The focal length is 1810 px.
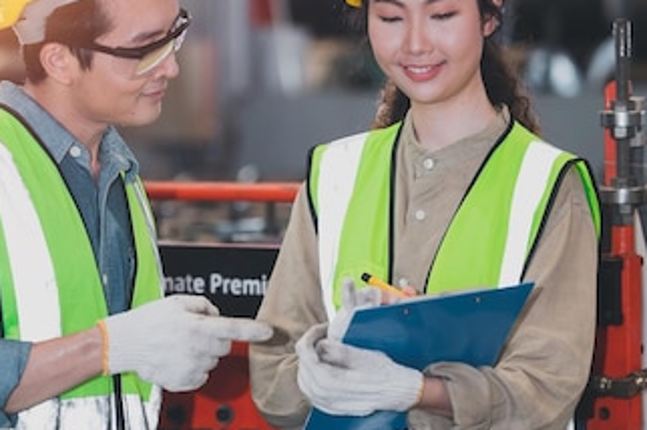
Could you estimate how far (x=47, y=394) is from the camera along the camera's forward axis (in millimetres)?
2271

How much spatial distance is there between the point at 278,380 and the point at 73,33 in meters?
0.55

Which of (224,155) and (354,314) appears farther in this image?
(224,155)

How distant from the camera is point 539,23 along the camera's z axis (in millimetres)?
12292

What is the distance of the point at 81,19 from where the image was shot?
96.2 inches

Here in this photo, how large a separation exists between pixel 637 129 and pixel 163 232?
7.95ft

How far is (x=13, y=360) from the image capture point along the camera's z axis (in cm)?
223

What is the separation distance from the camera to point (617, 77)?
3377 mm

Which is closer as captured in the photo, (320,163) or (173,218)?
(320,163)

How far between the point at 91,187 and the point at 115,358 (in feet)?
0.97

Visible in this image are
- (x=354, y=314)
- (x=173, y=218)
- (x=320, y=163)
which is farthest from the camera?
(x=173, y=218)

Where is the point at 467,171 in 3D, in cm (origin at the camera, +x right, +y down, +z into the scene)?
(20, -6, 250)

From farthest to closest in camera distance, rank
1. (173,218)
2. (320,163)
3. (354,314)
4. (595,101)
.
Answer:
(595,101) → (173,218) → (320,163) → (354,314)

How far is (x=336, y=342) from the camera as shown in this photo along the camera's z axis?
2225mm

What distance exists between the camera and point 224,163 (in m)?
12.4

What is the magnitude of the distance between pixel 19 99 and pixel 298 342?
0.54 m

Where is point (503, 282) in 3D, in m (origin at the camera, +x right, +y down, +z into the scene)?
(0.24, 0.09, 2.40)

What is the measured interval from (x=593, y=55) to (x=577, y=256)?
1048cm

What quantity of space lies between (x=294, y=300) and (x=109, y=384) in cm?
30

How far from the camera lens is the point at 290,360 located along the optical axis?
2.46 meters

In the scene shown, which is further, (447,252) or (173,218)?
(173,218)

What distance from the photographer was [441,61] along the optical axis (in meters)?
2.50

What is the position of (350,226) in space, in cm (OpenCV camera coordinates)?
(4, 2, 252)
